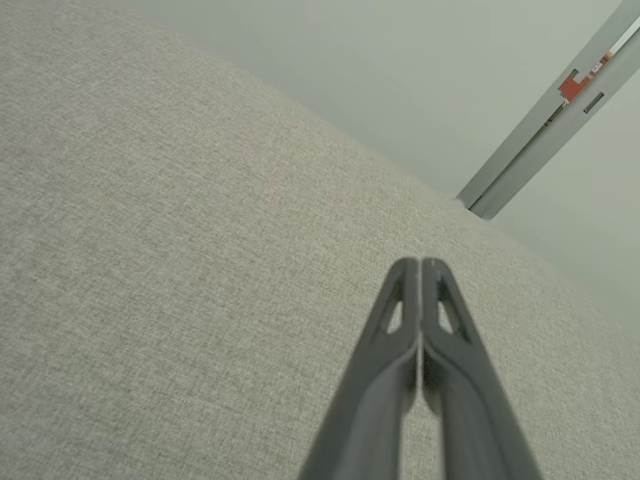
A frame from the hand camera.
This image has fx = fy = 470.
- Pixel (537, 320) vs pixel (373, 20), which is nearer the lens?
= pixel (537, 320)
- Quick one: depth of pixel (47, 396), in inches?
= 6.8
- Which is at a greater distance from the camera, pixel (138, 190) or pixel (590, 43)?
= pixel (590, 43)
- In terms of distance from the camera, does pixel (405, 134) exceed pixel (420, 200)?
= yep
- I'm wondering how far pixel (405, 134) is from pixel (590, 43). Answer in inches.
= 11.3
